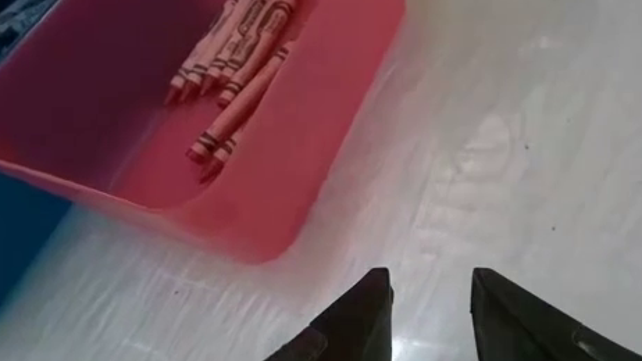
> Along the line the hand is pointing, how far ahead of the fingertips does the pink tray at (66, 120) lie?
Roughly 10.7 cm.
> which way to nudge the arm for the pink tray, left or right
Left.
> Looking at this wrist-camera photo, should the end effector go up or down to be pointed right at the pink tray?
Up.
